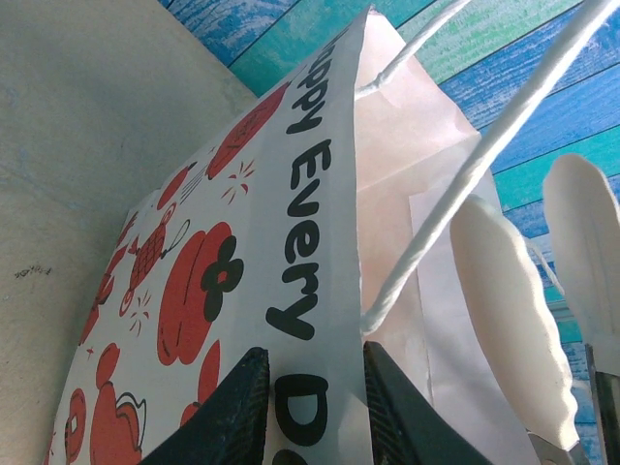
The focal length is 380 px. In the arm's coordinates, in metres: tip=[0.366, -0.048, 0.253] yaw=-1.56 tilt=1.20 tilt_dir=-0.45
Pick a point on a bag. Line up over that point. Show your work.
Bag: pixel (235, 259)
Going straight down, the gripper lands at: (314, 364)
Offset right in the picture ≈ -0.003 m
Offset up in the picture ≈ 0.040 m
Picture right, in the arm's axes = (cos(yaw), sin(yaw)) = (cos(-1.56), sin(-1.56)) = (0.011, -1.000)
Picture up, in the arm's axes = (-sin(yaw), cos(yaw)) = (1.000, 0.011)
Move = offset right × picture right + offset up × picture up = -0.003 × (0.011, -1.000) + 0.040 × (1.000, 0.011) = (0.040, 0.003) m
New position = tip + move = (0.366, -0.048) + (0.040, 0.003) = (0.406, -0.045) m
Distance to move = √(0.040² + 0.003²) = 0.040 m
Already lined up (within 0.02 m)? 0.040 ≥ 0.02, so no
